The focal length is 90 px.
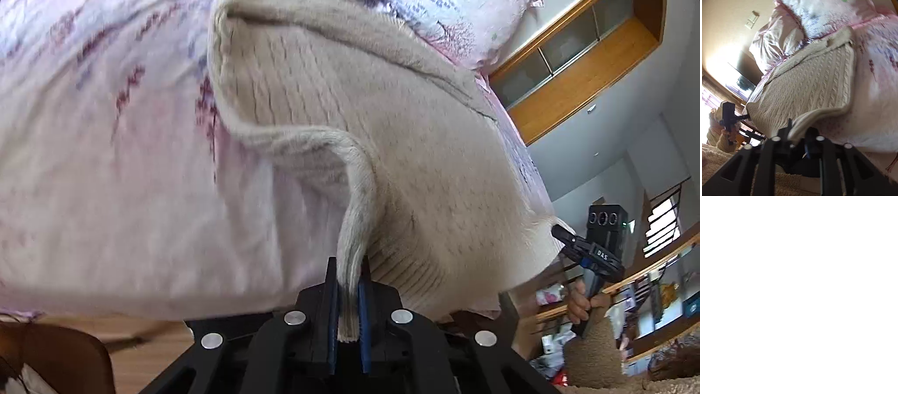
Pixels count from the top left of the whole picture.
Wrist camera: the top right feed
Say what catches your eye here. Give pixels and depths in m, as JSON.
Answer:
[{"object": "fleecy sleeve", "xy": [725, 145], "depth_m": 0.307}]

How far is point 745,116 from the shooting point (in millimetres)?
362

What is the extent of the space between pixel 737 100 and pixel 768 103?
10.784 feet

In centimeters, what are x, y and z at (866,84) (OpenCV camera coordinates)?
(11.3, -2.3, 12.6)

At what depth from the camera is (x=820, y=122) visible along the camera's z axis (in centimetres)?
14.6

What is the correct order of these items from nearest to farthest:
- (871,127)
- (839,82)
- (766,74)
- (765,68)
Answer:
(871,127), (839,82), (765,68), (766,74)

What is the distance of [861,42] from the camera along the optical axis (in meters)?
0.182

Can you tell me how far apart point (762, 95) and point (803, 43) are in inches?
14.49

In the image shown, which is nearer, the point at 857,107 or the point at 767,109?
the point at 857,107

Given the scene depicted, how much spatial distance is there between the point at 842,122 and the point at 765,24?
80.3 centimetres

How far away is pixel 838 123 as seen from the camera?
12.6cm

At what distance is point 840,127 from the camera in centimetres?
12.1

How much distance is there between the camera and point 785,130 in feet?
0.320

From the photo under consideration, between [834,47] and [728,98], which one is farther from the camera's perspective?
[728,98]

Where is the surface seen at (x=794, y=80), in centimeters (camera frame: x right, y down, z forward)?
(-1.7, -5.6, 29.6)

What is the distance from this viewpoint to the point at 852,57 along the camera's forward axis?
0.167 meters

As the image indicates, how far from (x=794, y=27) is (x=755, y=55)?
453 millimetres

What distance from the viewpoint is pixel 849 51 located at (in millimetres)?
182
